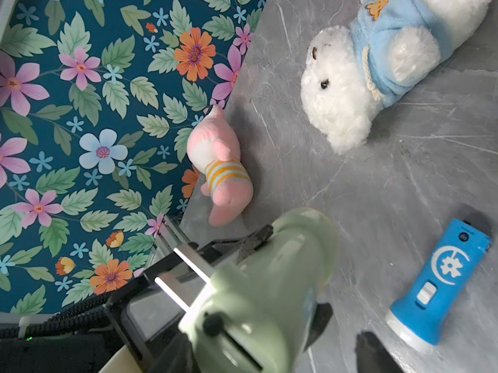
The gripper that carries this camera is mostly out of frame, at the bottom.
Input: The blue flashlight at <417, 313> is to the right of the end effector, true? (Y/N)
Output: Y.
Input: would 9.7in of forward travel leave the gripper short of the blue flashlight at <417, 313>
(Y/N)
Output: N.
